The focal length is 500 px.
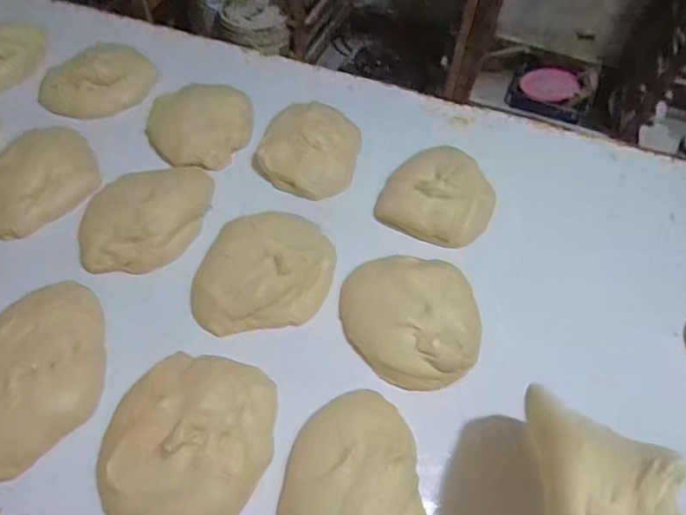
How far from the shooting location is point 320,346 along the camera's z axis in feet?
3.703

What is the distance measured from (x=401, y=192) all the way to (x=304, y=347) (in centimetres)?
43.8

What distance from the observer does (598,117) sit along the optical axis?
7.340ft

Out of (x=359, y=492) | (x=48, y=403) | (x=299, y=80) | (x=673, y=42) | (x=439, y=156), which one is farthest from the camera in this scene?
(x=673, y=42)

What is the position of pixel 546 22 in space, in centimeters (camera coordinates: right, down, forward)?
(86.9, -100.3, 215.3)

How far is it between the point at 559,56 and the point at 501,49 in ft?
0.826

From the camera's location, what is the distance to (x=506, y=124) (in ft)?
3.495

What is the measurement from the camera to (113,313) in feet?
2.925

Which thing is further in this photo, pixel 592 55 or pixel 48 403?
pixel 592 55

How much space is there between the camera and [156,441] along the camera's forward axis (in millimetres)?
609

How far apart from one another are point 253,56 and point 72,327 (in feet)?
2.330

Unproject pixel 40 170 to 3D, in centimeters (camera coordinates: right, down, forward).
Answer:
(-51.5, -14.8, 83.4)

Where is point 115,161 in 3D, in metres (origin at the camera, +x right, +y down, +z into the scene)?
(-0.492, -0.207, 1.064)

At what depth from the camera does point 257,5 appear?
6.295 feet

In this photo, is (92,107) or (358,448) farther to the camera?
(92,107)

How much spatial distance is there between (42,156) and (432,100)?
2.526 feet

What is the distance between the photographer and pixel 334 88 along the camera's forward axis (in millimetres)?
1097

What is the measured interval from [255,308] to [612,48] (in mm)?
2095

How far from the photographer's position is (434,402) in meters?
1.094

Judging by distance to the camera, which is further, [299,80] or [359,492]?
[299,80]

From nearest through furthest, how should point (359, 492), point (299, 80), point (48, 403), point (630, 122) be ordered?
point (359, 492) < point (48, 403) < point (299, 80) < point (630, 122)

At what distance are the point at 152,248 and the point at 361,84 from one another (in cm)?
58.6

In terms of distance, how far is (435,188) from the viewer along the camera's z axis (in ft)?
2.839
